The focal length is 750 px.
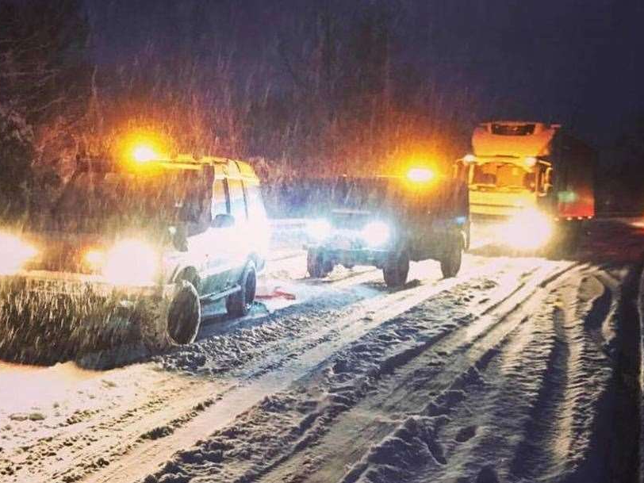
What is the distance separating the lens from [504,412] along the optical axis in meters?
6.40

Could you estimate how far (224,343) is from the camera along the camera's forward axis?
8.86 m

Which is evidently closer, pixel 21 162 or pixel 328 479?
pixel 328 479

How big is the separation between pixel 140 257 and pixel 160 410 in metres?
2.32

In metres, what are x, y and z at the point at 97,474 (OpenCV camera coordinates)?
(-1.46, 1.52, 4.91)

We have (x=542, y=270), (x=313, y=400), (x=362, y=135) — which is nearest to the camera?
(x=313, y=400)

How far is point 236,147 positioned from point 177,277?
122ft

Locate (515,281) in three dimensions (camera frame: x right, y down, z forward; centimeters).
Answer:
(404, 83, 1562)

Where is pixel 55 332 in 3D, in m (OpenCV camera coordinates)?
(-3.10, 1.06, 8.76)

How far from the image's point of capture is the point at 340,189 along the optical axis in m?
15.0

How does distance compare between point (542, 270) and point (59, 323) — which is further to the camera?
point (542, 270)

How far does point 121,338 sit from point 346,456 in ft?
14.5

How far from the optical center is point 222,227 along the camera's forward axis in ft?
30.3

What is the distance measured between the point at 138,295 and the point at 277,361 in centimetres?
163

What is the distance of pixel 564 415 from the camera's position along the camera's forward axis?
635 centimetres

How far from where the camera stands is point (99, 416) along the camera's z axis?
6.03 meters

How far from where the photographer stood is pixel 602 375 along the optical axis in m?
7.67

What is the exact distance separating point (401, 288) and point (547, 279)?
3806 millimetres

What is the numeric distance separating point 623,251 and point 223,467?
892 inches

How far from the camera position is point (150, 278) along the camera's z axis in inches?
318

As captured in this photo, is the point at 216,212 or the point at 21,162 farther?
the point at 21,162

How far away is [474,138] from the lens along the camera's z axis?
77.6 ft

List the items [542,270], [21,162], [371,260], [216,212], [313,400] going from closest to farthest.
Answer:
[313,400] → [216,212] → [371,260] → [542,270] → [21,162]
